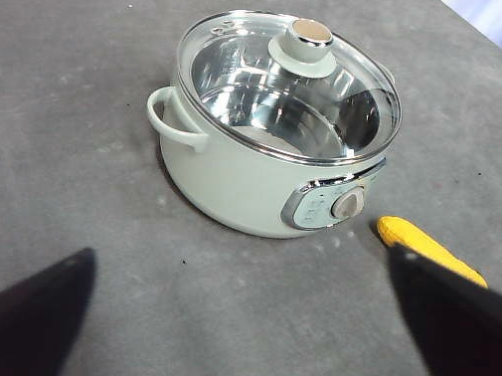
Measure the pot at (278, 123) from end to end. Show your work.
Physical span ~ 21.5 cm
Opposite edges: (174, 74), (376, 175)
Span in pixels = sqrt((376 - 174)**2 + (175 - 74)**2) = 226 px
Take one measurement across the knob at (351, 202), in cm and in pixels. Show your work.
Physical span ~ 3.5 cm
Opposite edges: (332, 215), (363, 195)
Span in pixels = sqrt((363 - 332)**2 + (215 - 195)**2) = 37 px
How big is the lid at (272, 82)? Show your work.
Physical span ~ 23.5 cm
Opposite edges: (178, 59), (399, 115)
Span in pixels = sqrt((399 - 178)**2 + (115 - 59)**2) = 228 px
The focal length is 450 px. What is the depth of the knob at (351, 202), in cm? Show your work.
Distance from the camera = focal length * physical span / span in pixels = 450 * 3.5 / 37 = 42.6 cm
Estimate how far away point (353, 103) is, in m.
0.530
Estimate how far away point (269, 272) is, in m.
0.464
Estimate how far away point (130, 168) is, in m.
0.510
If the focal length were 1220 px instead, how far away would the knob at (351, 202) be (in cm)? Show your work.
Distance from the camera = focal length * physical span / span in pixels = 1220 * 3.5 / 37 = 115.4 cm
